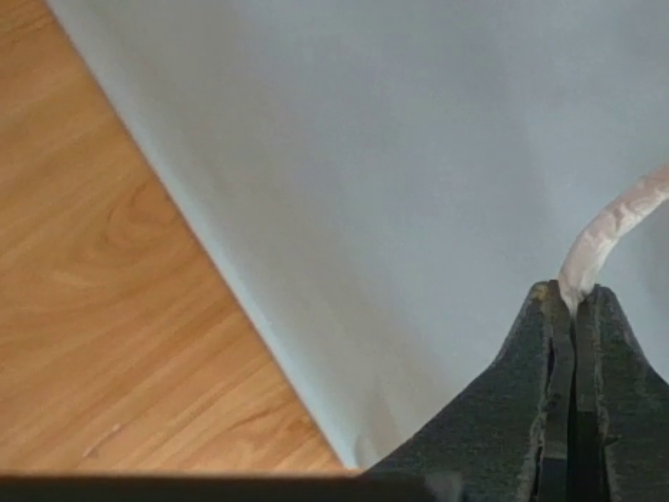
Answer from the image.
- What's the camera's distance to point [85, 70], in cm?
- ~29.7 cm.
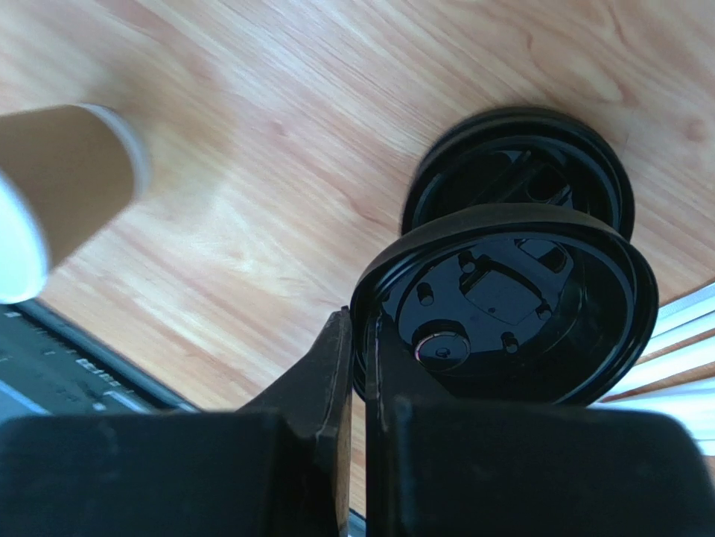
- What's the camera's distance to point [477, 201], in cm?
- ~20.0 cm.
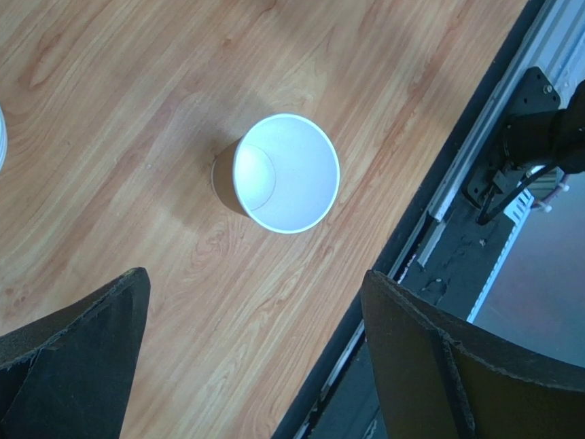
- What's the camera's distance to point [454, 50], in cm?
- ~52.9 cm.
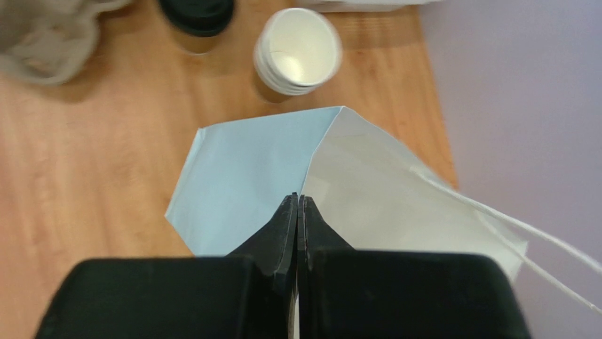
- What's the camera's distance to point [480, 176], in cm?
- ~53.1 cm.
